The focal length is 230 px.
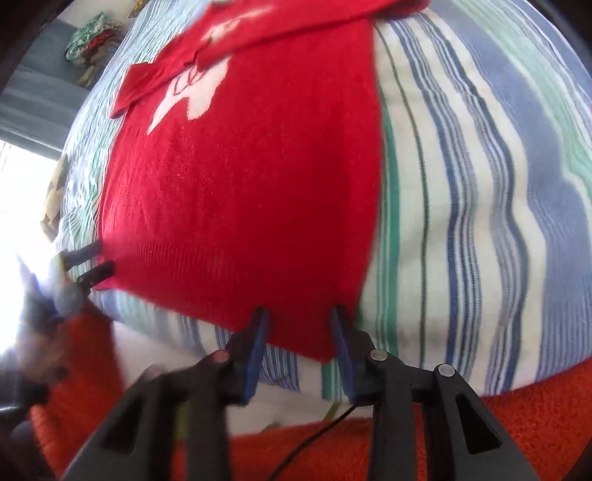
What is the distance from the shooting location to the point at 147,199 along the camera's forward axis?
0.561 ft

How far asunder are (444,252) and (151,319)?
0.737ft

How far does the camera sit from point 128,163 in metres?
0.204

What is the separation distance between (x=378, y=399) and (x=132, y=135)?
1.186ft

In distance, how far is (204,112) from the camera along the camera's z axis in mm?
155

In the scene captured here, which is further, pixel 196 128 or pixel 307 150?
pixel 196 128

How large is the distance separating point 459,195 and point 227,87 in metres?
0.191

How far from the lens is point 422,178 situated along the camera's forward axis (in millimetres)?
99

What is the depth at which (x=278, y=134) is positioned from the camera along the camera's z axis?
128 mm

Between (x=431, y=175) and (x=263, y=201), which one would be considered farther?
(x=263, y=201)

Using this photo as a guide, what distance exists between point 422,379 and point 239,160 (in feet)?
0.503

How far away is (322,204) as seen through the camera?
0.118 meters

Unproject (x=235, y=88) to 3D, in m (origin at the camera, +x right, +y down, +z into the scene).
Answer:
(-0.052, -0.139, 0.146)

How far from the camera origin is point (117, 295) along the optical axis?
7.53 inches

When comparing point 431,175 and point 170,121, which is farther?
point 170,121

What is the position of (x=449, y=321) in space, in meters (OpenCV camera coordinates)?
(0.075, 0.032, 0.091)

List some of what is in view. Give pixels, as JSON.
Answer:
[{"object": "orange fleece blanket", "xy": [535, 407]}]

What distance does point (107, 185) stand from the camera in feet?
0.745
